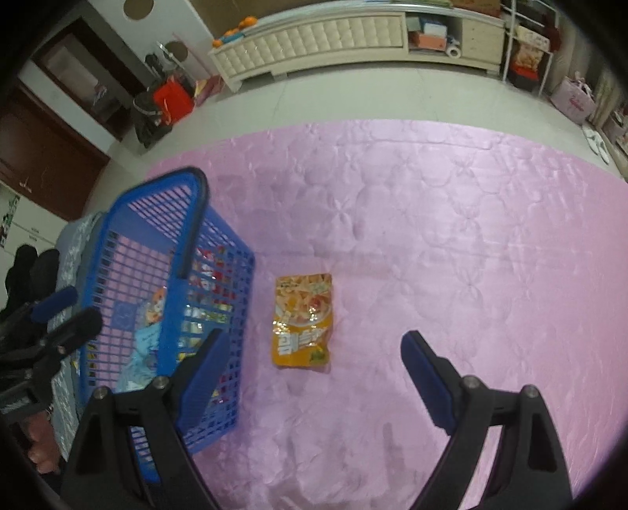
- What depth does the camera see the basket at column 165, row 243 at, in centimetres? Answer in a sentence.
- The z-distance from the camera to the basket at column 165, row 243 is 27.6 centimetres.
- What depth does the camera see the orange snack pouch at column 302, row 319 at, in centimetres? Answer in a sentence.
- The z-distance from the camera to the orange snack pouch at column 302, row 319 is 23.1 centimetres.
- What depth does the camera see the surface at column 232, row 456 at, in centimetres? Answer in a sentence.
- The z-distance from the camera to the surface at column 232, row 456 is 20.5 centimetres.
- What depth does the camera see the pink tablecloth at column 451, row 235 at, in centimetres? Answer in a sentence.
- The z-distance from the camera to the pink tablecloth at column 451, row 235 is 22.0 centimetres.
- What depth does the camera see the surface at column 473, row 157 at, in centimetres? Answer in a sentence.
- The z-distance from the camera to the surface at column 473, row 157 is 23.5 centimetres.
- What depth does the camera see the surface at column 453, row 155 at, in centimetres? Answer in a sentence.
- The z-distance from the camera to the surface at column 453, row 155 is 24.5 centimetres.
